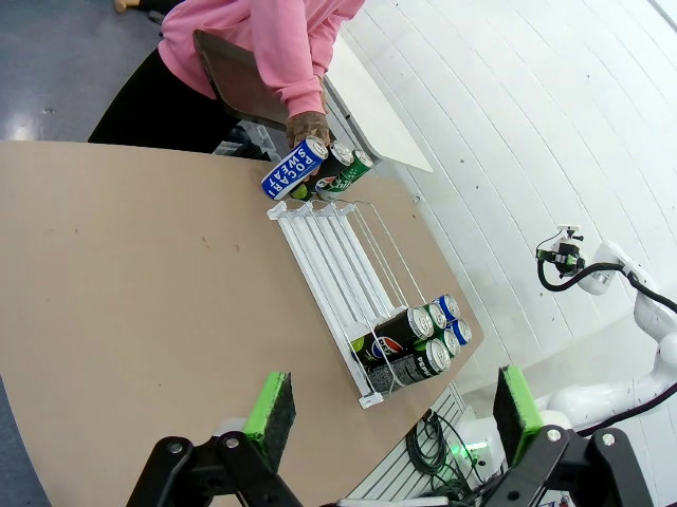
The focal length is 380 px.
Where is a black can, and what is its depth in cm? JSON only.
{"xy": [409, 326], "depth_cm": 55.6}
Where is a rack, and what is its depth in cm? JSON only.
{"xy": [346, 285], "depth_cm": 72.2}
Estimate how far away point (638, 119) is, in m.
1.428
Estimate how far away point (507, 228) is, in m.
1.901
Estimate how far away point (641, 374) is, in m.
1.445
